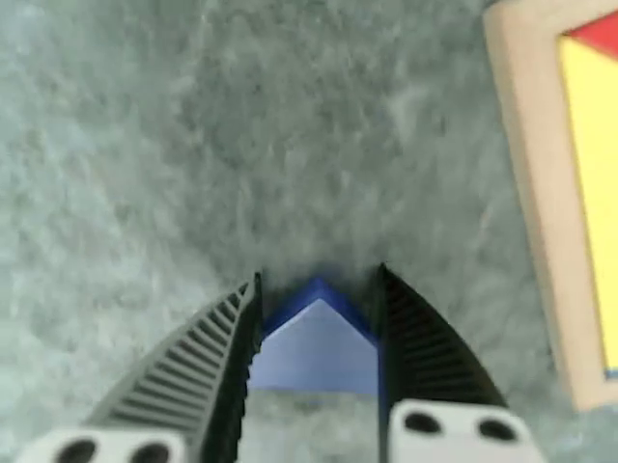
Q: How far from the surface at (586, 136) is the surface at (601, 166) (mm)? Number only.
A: 8
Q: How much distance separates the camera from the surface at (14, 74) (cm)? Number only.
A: 9.5
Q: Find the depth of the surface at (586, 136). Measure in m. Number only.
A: 0.093
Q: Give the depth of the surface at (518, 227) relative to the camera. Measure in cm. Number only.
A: 11.2
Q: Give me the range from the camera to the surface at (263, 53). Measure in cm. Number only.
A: 9.4
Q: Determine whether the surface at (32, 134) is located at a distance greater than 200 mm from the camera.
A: no
